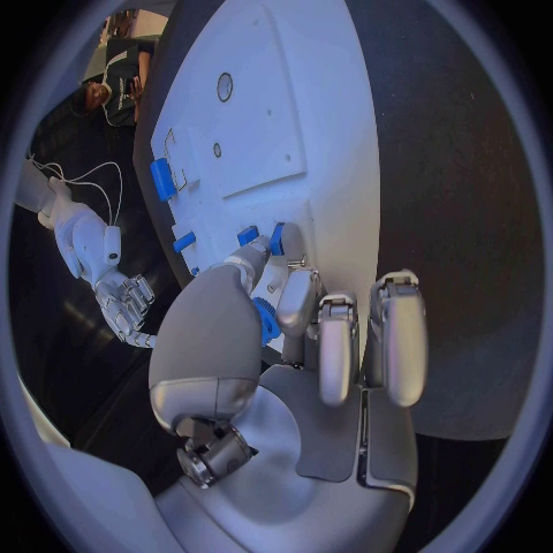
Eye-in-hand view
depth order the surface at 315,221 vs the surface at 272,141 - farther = surface at 315,221
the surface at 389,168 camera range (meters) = 0.075
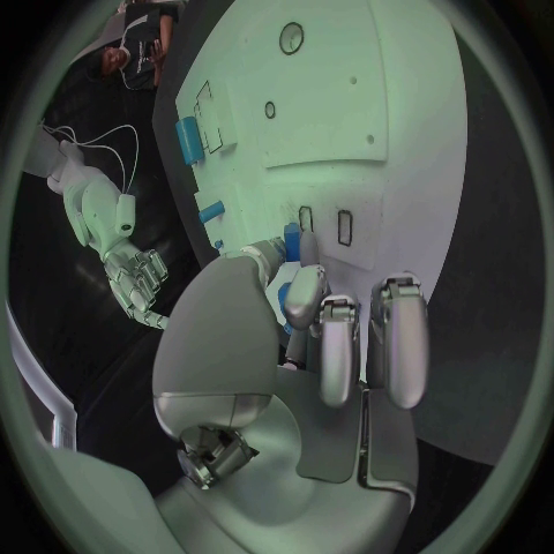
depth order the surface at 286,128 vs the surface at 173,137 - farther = surface at 173,137
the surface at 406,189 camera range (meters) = 0.076
